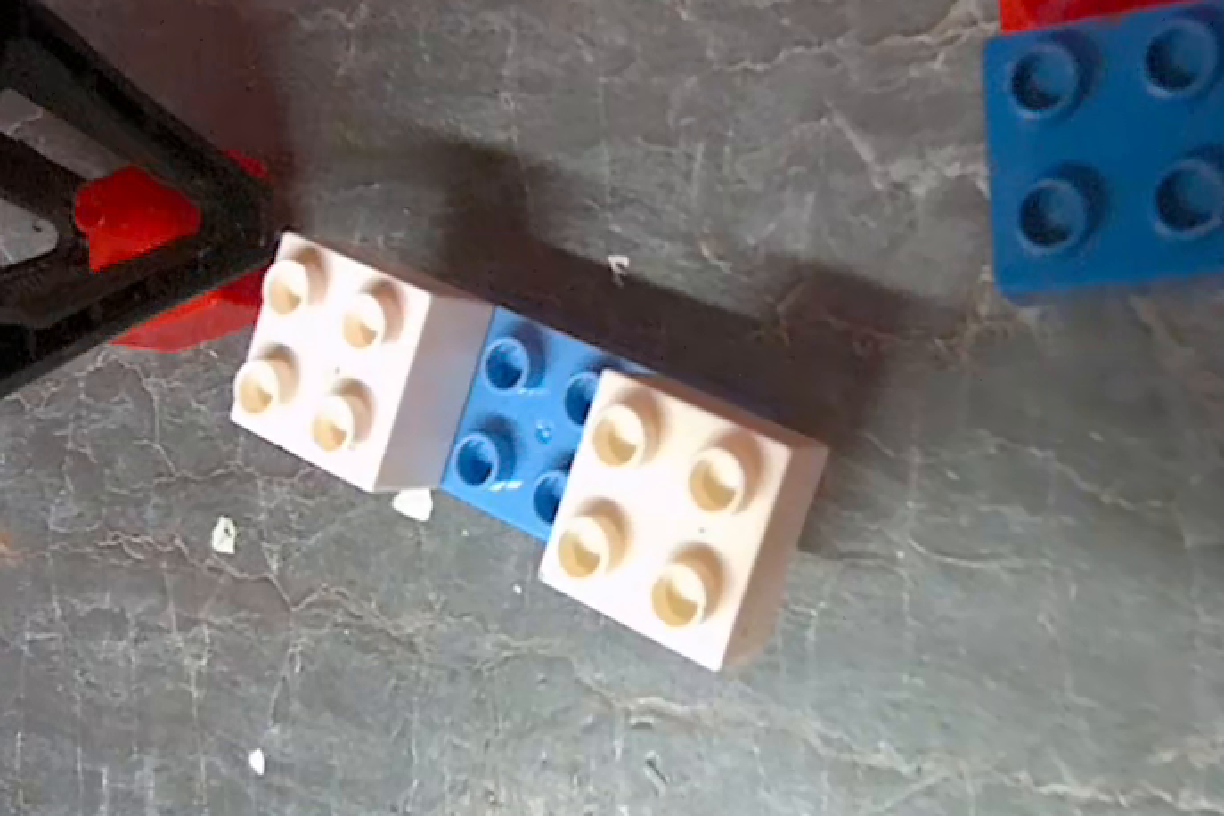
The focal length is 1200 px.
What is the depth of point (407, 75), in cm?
23.8
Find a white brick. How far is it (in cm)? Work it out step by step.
Pixel: (341, 359)
Edges: (251, 335), (463, 408)
Size in the image = √((463 - 251)² + (408 - 335)²) = 224 px
Physical size ≈ 3.7 cm
Distance from the camera = focal length · physical size / size in the image = 1200 · 3.7 / 224 = 19.8 cm
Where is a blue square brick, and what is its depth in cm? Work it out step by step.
Pixel: (1119, 161)
Edges: (1105, 19), (1136, 284)
Size in the image = √((1136 - 1105)² + (284 - 19)²) = 267 px
Physical size ≈ 3.1 cm
Distance from the camera = focal length · physical size / size in the image = 1200 · 3.1 / 267 = 13.9 cm
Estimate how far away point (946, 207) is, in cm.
19.7
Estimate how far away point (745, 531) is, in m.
0.17
